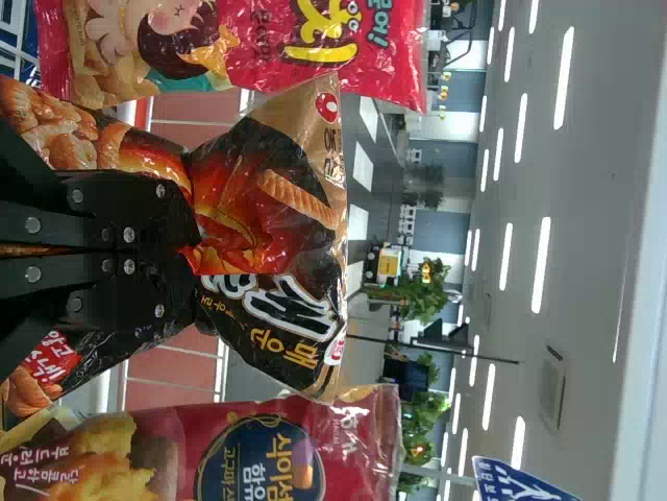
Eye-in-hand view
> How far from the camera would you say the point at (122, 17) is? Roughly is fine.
211 millimeters.
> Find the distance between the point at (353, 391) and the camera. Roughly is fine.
239 millimeters.
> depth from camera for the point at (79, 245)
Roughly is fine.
118 millimeters.
